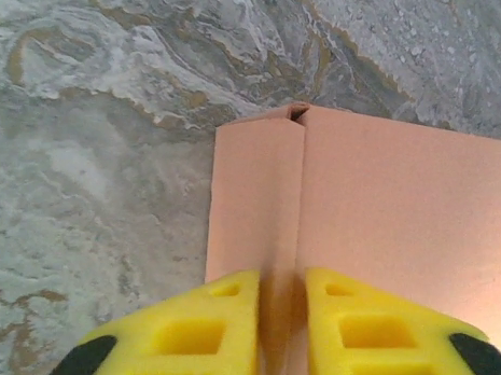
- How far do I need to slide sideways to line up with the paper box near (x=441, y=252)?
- For the paper box near (x=441, y=252): 4.5 centimeters to the right.
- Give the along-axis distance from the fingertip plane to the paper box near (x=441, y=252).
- 2.4 centimeters more.
